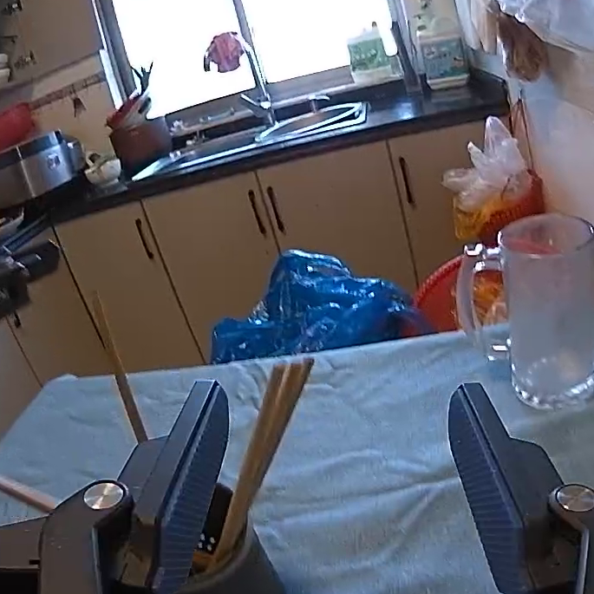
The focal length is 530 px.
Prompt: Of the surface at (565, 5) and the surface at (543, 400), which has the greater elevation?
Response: The surface at (565, 5) is higher.

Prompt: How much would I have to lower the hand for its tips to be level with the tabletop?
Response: I'd estimate 24 centimeters.

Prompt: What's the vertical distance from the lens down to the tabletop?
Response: It's 32 centimeters up.

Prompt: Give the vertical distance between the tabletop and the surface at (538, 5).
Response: It's 33 centimeters up.

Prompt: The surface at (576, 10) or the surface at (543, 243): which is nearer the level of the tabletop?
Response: It's the surface at (543, 243).

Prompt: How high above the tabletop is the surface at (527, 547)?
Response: It's 25 centimeters up.

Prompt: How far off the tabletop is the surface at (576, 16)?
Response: Its height is 31 centimeters.

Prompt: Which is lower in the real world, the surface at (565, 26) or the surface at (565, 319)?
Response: The surface at (565, 319) is lower.

